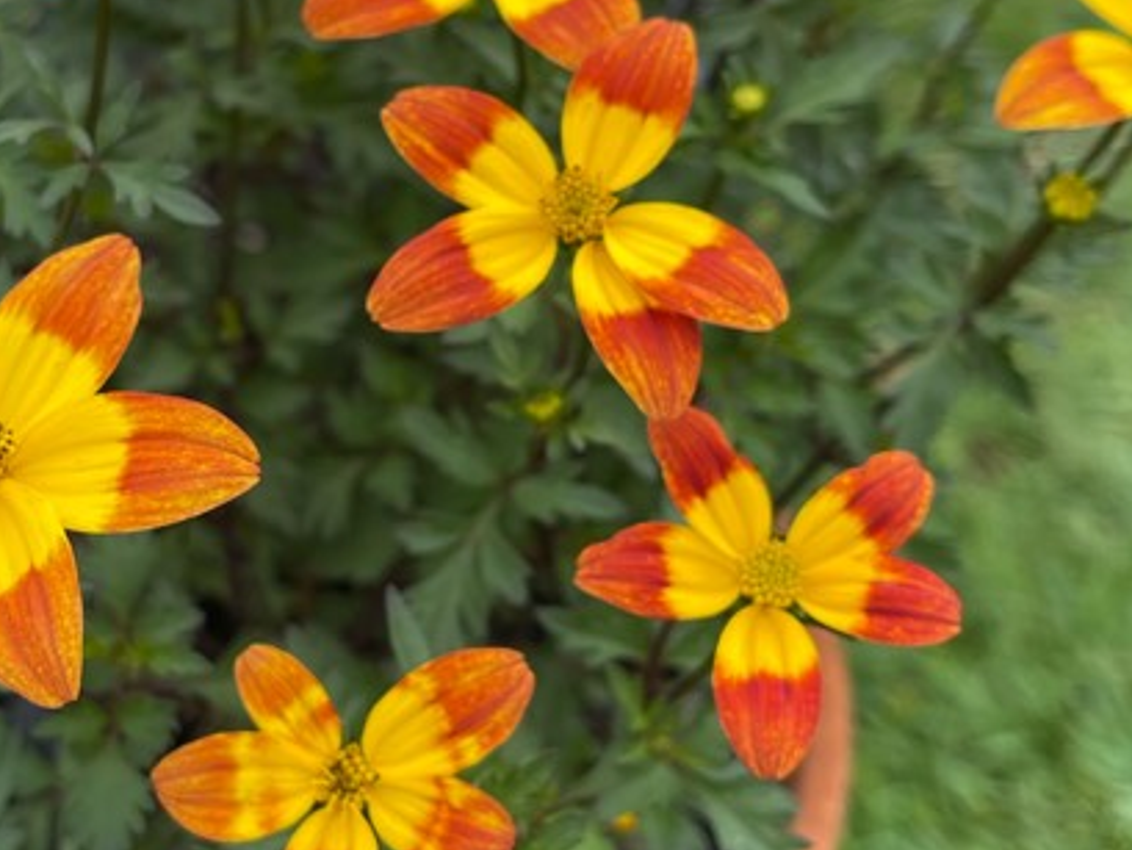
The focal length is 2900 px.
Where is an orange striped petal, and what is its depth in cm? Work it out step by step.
Location: (137, 460)
Opposite edges: (15, 466), (258, 460)
Span in pixels = sqrt((258 - 15)^2 + (466 - 460)^2) = 243 px
Physical span ≈ 2.0 cm
Depth = focal length * physical span / span in pixels = 2900 * 2.0 / 243 = 23.9 cm
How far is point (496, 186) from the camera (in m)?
0.26
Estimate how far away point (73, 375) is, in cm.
23.7
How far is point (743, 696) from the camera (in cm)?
24.7
